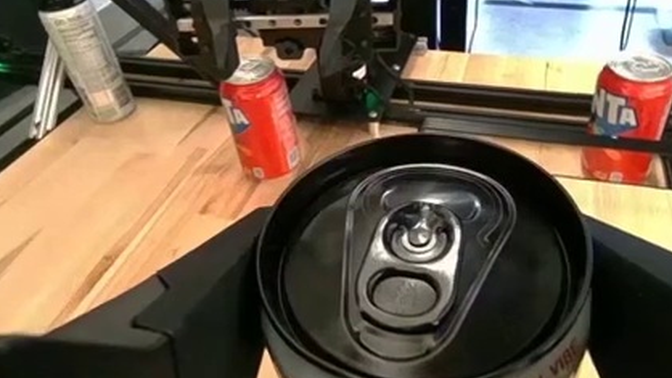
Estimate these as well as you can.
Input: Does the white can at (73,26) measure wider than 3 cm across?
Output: yes
